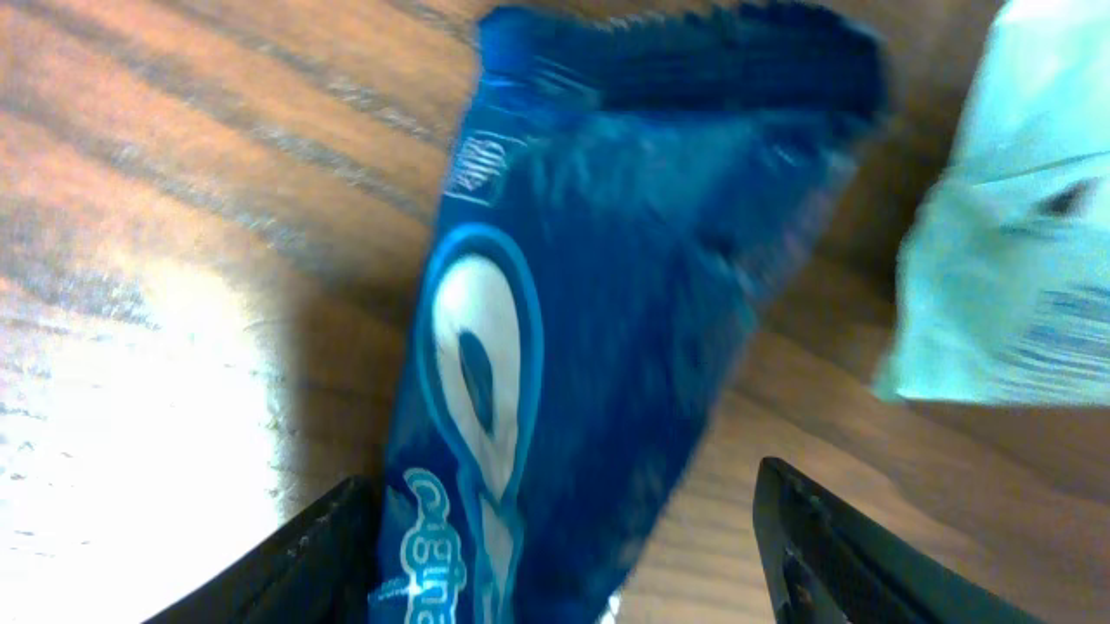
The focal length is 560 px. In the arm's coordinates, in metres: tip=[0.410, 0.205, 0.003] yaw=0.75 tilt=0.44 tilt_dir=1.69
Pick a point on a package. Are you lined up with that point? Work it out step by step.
Package: at (1003, 262)
Spot straight below the gripper: (548, 516)
Error right in the picture ≈ 0.075 m
Error up in the picture ≈ 0.042 m
Picture right, in the arm's axes = (cos(yaw), sin(yaw)) = (cos(0.75), sin(0.75)) = (0.732, 0.682)
Picture up, in the arm's axes = (-sin(yaw), cos(yaw)) = (-0.682, 0.732)
Move = error right · picture right + error up · picture up = 0.075 · (0.732, 0.682) + 0.042 · (-0.682, 0.732) = (0.026, 0.082) m
Target = tip + move = (0.410, 0.205) + (0.026, 0.082) = (0.436, 0.287) m
Length of the move = √(0.026² + 0.082²) = 0.086 m
Lined up (within 0.02 m)? 0.086 ≥ 0.02, so no
